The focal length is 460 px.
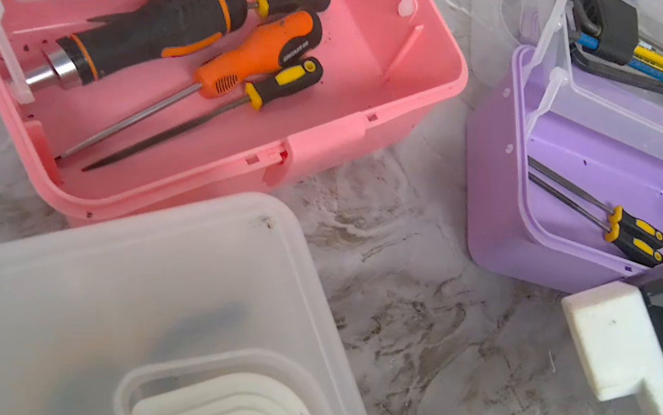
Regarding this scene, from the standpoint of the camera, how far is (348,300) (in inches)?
12.19

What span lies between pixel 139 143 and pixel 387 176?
0.568 feet

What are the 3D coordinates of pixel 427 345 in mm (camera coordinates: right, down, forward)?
(69, 93, 316)

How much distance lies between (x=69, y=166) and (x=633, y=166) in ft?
1.586

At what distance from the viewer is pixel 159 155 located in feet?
1.005

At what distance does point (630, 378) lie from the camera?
0.122 metres

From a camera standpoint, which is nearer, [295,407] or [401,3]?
[295,407]

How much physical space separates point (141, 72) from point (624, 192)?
1.439 feet

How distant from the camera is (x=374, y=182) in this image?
0.355 meters

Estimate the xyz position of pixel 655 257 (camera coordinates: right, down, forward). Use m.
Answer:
(0.298, 0.043, 0.409)

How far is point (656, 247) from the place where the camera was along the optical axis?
1.377 feet

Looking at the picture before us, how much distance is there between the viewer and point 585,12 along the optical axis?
14.70 inches

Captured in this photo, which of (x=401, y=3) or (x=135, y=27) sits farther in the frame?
(x=401, y=3)

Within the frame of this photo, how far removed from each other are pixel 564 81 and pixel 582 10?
83 millimetres

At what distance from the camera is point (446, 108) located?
16.20 inches

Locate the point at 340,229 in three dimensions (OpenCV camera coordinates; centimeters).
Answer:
(0.7, 1.7, 32.9)

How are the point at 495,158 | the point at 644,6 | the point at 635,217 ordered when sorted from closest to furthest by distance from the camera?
the point at 495,158 < the point at 644,6 < the point at 635,217

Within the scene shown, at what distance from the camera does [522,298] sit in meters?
0.363

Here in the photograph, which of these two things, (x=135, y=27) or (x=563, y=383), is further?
(x=563, y=383)

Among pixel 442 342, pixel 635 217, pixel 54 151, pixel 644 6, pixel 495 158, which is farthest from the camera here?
pixel 635 217

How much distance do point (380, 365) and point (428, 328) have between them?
0.047m

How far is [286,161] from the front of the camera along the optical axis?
25.3cm

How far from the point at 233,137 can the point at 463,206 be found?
0.608 feet
